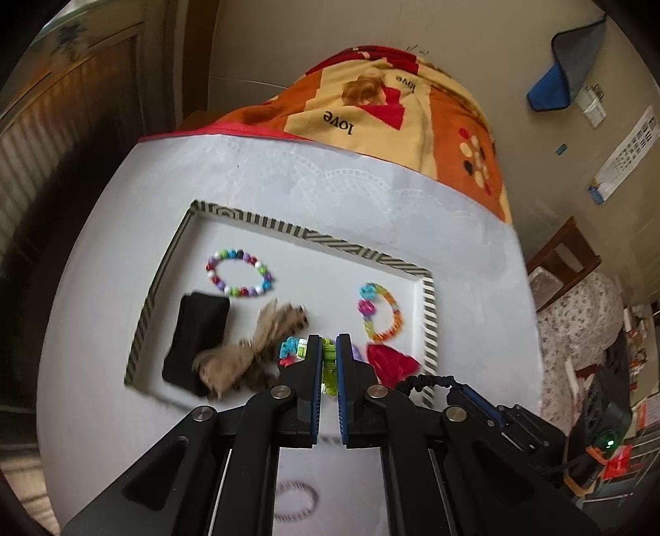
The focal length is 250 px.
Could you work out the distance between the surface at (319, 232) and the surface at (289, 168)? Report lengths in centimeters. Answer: 10.9 centimeters.
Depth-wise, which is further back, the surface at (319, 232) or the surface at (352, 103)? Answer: The surface at (352, 103).
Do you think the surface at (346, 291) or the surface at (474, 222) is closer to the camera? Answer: The surface at (346, 291).
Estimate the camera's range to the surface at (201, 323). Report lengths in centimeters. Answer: 21.4 centimeters.
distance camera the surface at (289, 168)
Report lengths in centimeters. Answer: 32.5 centimeters.
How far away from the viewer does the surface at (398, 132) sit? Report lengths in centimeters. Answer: 37.0 centimeters.
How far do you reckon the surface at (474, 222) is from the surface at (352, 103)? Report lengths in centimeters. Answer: 30.1 centimeters.
